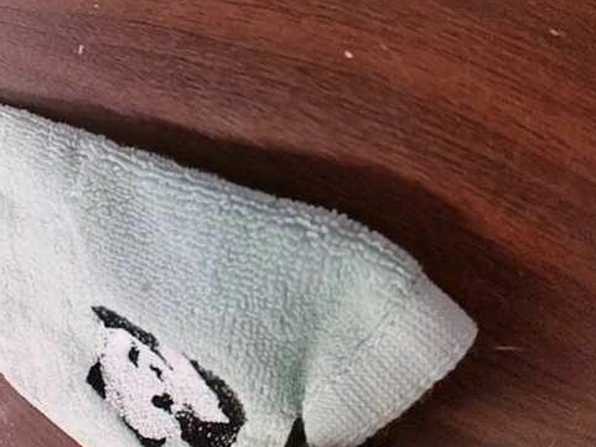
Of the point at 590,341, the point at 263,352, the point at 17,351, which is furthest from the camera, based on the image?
the point at 17,351

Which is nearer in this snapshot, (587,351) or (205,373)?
(587,351)

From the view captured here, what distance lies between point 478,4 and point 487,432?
9.1cm

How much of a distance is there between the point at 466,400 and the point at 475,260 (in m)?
0.034

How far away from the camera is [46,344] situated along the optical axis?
13.6cm

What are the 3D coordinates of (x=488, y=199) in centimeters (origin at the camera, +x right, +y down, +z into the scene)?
(3.5, -0.4, 7.1)

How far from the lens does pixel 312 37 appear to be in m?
0.076

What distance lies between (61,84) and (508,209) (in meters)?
0.121

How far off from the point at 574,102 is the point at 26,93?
15.0cm

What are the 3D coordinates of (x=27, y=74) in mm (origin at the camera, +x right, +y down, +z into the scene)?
(-89, -48, 113)

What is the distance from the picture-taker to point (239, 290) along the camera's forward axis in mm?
90

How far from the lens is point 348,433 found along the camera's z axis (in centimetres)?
8.0

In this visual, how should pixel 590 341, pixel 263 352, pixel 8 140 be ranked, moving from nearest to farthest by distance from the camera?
pixel 590 341 → pixel 263 352 → pixel 8 140

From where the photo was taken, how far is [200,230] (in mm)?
91

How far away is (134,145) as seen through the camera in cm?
10.0

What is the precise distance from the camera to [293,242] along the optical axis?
82 mm

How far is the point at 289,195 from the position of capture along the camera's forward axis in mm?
86

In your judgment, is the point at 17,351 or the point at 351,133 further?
the point at 17,351

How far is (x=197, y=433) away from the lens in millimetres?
110

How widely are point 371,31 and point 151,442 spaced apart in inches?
5.33

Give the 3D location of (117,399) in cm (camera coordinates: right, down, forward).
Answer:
(-6.1, 5.9, 12.4)

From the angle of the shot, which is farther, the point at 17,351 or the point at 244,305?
the point at 17,351

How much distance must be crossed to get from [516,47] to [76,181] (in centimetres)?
10.9
